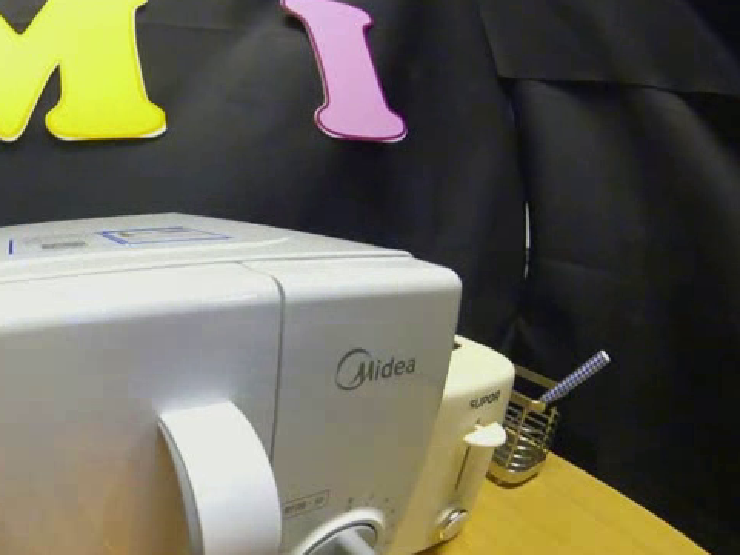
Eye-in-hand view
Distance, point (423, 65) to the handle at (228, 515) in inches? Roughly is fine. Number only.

33

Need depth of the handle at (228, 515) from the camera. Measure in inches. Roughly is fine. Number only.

4

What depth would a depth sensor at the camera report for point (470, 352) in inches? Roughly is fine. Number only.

13

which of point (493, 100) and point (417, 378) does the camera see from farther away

point (493, 100)

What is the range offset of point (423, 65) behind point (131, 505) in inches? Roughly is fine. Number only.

27

